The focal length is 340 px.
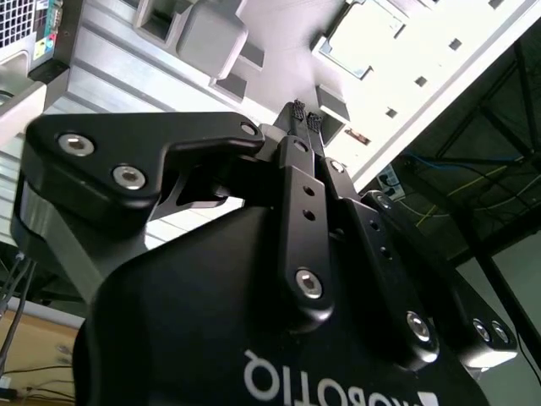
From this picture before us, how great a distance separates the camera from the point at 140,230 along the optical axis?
0.261 feet

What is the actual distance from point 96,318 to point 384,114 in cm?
34.5

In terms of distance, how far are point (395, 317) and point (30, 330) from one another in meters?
1.119

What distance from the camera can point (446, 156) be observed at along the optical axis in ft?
4.226

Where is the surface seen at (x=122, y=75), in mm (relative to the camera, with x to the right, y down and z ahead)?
(-136, -118, 310)

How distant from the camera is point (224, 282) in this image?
0.072m

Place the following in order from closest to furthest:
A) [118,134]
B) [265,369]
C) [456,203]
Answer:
[265,369] < [118,134] < [456,203]

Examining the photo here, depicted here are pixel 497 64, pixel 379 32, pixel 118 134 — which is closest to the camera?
pixel 118 134

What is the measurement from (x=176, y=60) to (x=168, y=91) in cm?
3.3

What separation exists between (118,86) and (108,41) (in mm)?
41

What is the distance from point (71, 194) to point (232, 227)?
0.123ft

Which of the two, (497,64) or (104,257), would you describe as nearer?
(104,257)

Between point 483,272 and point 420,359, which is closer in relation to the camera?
point 420,359

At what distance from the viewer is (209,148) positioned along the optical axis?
0.105 metres

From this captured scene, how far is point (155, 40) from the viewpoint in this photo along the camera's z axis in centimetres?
28.1

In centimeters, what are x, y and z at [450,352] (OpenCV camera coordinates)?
(5.0, 4.1, 9.0)

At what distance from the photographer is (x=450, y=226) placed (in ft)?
5.091

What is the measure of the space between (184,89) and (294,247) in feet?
0.926

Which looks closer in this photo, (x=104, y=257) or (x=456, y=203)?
(x=104, y=257)

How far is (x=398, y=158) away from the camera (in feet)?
4.309

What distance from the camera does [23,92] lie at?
0.253m

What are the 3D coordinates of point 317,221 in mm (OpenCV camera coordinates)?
(14, 5, 94)

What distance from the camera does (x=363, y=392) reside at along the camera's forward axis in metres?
0.068
